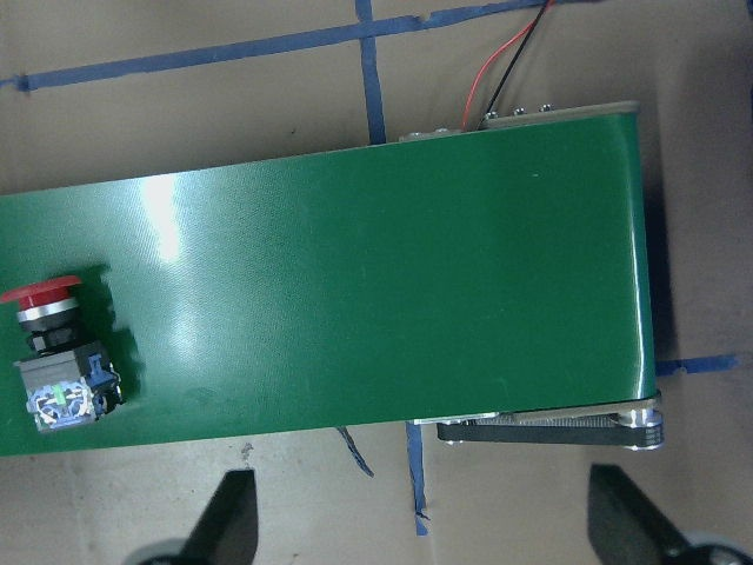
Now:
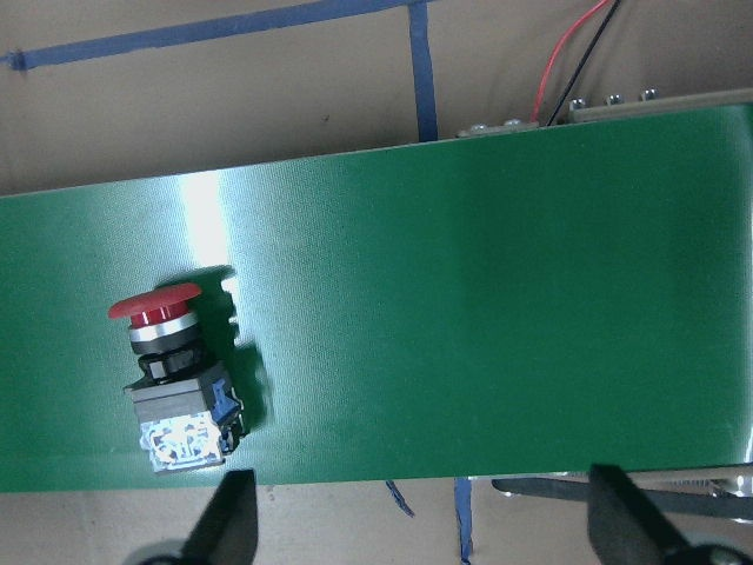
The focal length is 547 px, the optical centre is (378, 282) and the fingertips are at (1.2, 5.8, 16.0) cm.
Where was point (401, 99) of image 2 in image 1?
[355, 115]
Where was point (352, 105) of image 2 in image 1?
[314, 120]
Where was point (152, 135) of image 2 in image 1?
[139, 146]
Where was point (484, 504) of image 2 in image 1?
[433, 462]
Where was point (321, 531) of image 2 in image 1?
[292, 494]
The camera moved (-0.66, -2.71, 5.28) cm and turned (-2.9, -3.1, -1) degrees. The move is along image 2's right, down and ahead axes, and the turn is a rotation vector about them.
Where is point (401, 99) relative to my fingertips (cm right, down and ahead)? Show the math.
Same point in image 1: (355, 115)
Lens distortion: small
Corrected for the turn = (355, 115) rotated by (2.9, 3.1, 1) degrees = (388, 84)
Parallax in y = 84 - 99 = -15 px
Pixels from centre = 84 - 282 = -198 px
Depth = (focal length * move down - pixels from centre * move ahead) / parallax = (547 * (-2.71) - (-198) * 5.28) / (-15) = (-1482.37 - (-1045.44)) / (-15) = -436.93 / (-15) = 29.1 cm
Right of the camera = (x - centre x) * depth / focal length = (401 - 378) * 29.1 / 547 = 1.2 cm
Down from the camera = (y - centre y) * depth / focal length = (99 - 282) * 29.1 / 547 = -9.7 cm
Offset = (right, down, depth) - fingertips = (1.2, -9.7, 29.1) - (1.2, 5.8, 16.0) = (0.0, -15.5, 13.1) cm
Between the fingers? no
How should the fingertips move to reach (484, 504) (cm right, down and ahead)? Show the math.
Same point in image 1: (433, 462)
Lens distortion: small
Corrected for the turn = (433, 462) rotated by (2.9, 3.1, 1) degrees = (459, 434)
Parallax in y = 434 - 504 = -70 px
Pixels from centre = 434 - 282 = 152 px
Depth = (focal length * move down - pixels from centre * move ahead) / parallax = (547 * (-2.71) - 152 * 5.28) / (-70) = (-1482.37 - 802.56) / (-70) = -2284.93 / (-70) = 32.6 cm
Right of the camera = (x - centre x) * depth / focal length = (484 - 378) * 32.6 / 547 = 6.3 cm
Down from the camera = (y - centre y) * depth / focal length = (504 - 282) * 32.6 / 547 = 13.2 cm
Offset = (right, down, depth) - fingertips = (6.3, 13.2, 32.6) - (1.2, 5.8, 16.0) = (5.1, 7.4, 16.6) cm
Between the fingers? no
